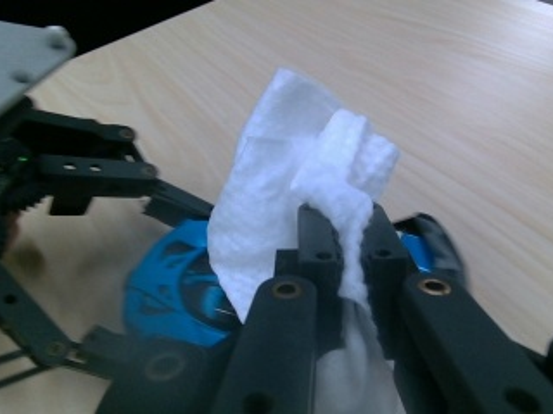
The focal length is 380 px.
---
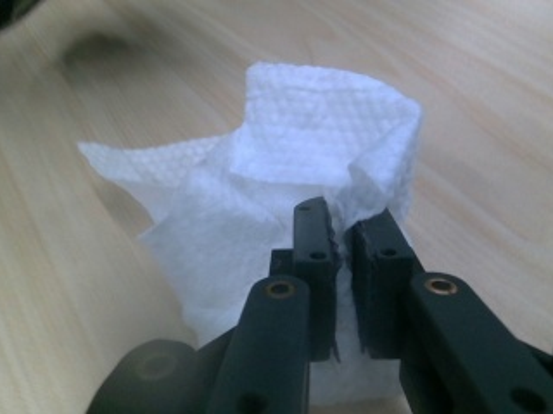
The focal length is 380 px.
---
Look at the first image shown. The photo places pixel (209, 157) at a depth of 254mm.
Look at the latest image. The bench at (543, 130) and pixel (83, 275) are 174mm apart.
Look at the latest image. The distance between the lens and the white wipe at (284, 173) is 100mm.
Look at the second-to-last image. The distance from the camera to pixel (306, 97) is 95mm.
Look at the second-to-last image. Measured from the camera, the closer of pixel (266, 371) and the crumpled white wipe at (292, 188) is pixel (266, 371).
